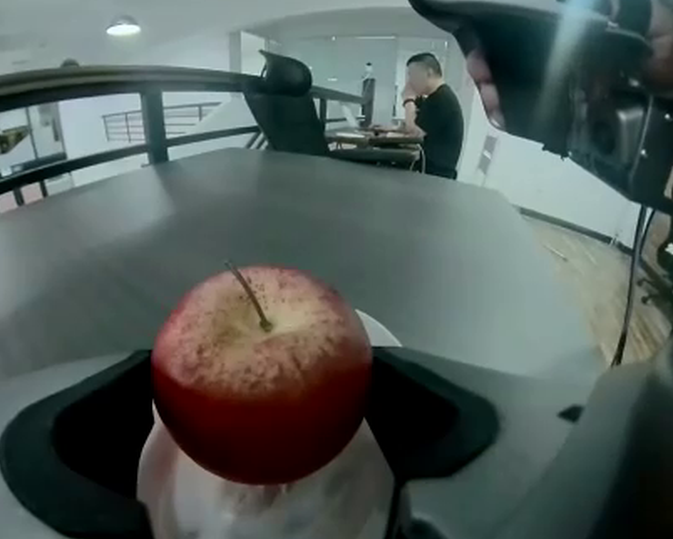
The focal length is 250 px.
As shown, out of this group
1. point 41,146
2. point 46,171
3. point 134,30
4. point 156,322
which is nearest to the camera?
point 156,322

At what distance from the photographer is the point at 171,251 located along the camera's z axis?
22.7cm

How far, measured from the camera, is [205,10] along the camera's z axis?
2270 millimetres

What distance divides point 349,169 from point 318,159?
0.12 metres

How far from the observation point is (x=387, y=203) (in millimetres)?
417

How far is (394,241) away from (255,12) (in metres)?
4.14

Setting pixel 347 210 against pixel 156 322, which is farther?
pixel 347 210

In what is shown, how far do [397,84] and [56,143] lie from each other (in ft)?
27.20

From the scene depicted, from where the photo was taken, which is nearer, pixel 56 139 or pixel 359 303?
pixel 359 303

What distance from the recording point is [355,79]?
405.4cm

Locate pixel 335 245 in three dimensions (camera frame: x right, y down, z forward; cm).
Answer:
(0.0, -2.7, 28.7)

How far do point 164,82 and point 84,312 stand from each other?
0.72m

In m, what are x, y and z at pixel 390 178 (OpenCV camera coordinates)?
(0.125, -0.195, 0.548)

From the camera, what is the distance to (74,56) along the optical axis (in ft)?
7.51

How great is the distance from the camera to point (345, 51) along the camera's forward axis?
3.74 m

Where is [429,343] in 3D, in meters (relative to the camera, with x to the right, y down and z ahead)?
(0.068, 0.054, 0.190)

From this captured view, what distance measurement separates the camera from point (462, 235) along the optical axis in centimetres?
34.9

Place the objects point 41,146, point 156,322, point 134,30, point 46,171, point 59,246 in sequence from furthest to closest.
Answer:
point 41,146
point 134,30
point 46,171
point 59,246
point 156,322

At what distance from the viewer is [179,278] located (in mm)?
198

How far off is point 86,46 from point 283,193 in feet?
22.95

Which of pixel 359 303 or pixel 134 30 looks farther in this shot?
pixel 134 30

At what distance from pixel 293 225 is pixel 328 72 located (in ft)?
17.09

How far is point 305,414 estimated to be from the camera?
0.07 meters
